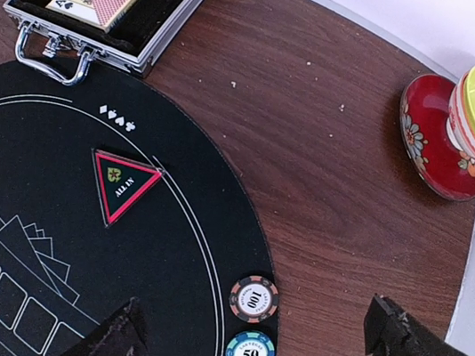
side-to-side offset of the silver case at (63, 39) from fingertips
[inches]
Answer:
left by 7.4 inches
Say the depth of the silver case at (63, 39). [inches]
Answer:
9.4 inches
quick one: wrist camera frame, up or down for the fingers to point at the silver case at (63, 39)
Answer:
up
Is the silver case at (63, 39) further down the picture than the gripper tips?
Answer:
no
